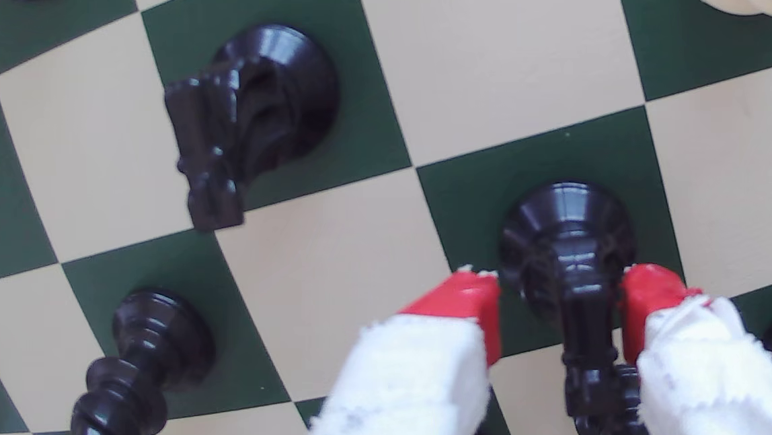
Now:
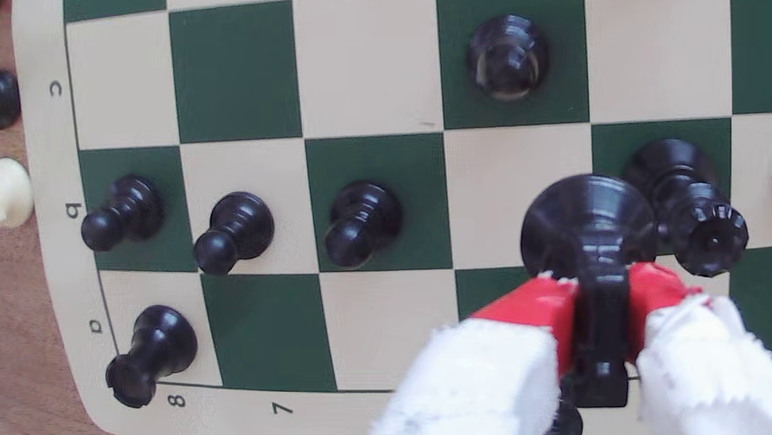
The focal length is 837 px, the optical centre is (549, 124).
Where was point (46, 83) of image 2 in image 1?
out of view
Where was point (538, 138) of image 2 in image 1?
[234, 424]
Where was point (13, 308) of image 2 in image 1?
out of view
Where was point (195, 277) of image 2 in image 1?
out of view
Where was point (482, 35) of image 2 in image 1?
[113, 324]
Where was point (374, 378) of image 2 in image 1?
out of view
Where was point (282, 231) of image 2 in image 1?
out of view
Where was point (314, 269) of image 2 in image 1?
out of view
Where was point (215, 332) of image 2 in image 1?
out of view
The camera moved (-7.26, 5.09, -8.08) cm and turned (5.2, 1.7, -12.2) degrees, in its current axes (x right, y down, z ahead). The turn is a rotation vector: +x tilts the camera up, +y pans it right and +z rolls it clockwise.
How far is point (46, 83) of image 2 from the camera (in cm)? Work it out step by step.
Match in image 1: out of view, so can't triangulate
Depth ≈ 20.0 cm
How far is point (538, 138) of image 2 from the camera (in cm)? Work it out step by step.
Match in image 1: (234, 424)
Lens distortion: too large to triangulate
Depth ≈ 21.0 cm
